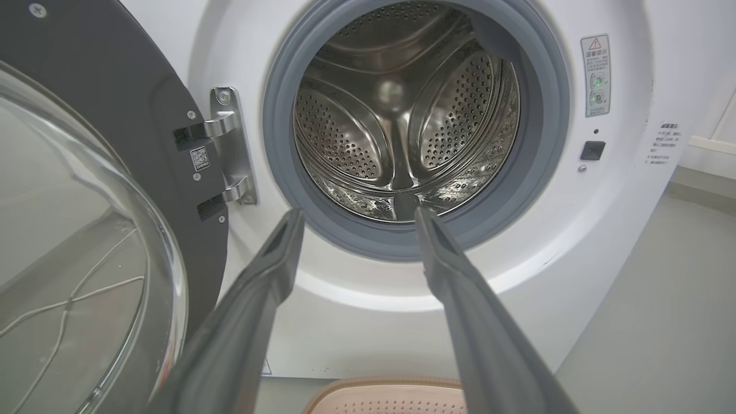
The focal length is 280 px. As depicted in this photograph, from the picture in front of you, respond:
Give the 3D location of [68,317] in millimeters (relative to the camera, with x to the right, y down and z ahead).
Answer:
(-231, 91, 210)

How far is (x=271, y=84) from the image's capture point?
0.302 metres

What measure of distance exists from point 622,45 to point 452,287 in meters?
0.352

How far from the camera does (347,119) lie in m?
0.708

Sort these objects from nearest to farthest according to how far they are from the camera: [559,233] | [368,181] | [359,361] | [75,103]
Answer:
[75,103]
[559,233]
[359,361]
[368,181]

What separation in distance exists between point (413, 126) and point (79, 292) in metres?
0.660

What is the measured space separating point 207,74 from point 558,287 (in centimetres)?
53.2

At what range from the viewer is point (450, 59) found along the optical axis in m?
0.641

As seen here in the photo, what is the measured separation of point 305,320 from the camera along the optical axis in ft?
1.514

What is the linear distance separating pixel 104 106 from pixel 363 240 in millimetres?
305

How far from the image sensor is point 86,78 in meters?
0.184

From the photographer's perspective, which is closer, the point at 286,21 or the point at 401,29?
the point at 286,21

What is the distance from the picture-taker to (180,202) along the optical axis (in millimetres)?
267

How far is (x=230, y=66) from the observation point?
0.972 feet

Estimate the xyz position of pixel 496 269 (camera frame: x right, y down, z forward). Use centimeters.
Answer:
(19.4, 10.3, 42.1)

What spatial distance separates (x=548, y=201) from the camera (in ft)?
1.196

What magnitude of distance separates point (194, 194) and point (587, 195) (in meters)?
0.457

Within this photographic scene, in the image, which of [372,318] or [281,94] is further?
[372,318]

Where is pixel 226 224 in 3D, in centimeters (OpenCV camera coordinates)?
(-15.8, 2.7, 32.3)

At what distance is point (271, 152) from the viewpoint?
0.339 meters

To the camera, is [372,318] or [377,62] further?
[377,62]

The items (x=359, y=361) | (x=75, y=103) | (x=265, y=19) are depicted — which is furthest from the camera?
(x=359, y=361)

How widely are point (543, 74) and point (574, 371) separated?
24.85 inches
